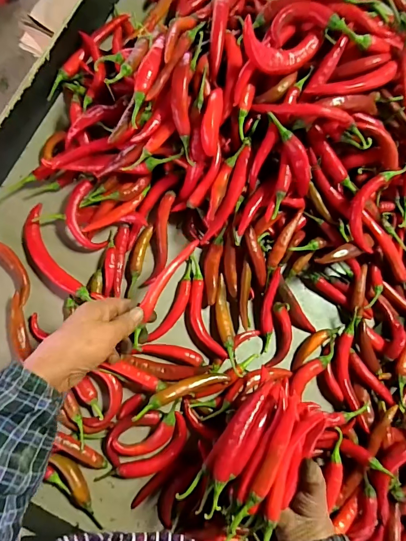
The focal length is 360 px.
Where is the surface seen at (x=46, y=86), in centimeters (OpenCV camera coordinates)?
(-20.7, -24.3, 47.4)

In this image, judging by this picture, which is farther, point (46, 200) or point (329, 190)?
point (46, 200)

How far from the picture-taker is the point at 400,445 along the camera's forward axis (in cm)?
42.9

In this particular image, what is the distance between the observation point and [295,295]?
0.490 meters

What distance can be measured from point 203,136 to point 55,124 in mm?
245

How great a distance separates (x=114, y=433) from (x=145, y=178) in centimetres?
32.0

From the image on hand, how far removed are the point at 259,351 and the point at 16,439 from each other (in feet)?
0.961

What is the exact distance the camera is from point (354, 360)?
468 millimetres

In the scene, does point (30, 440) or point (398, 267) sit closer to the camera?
point (30, 440)

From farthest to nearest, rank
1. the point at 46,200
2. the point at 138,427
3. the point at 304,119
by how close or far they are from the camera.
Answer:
the point at 46,200 > the point at 138,427 > the point at 304,119

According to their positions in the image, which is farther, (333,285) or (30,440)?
(333,285)

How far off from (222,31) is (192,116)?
0.333 feet

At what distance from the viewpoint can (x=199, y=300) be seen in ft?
1.534

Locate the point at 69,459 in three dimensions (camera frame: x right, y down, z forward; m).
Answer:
(-0.158, 0.223, 0.424)

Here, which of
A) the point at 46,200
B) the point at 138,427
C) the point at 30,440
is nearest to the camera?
the point at 30,440

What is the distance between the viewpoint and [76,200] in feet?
1.504

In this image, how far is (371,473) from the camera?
1.404 ft

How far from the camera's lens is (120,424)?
439 mm

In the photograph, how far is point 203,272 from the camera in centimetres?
47.2

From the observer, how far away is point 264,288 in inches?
18.34

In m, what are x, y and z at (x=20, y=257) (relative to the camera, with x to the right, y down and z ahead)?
(-0.239, -0.017, 0.469)

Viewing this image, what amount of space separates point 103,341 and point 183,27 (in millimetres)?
365

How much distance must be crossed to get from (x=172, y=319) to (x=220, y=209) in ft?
0.507
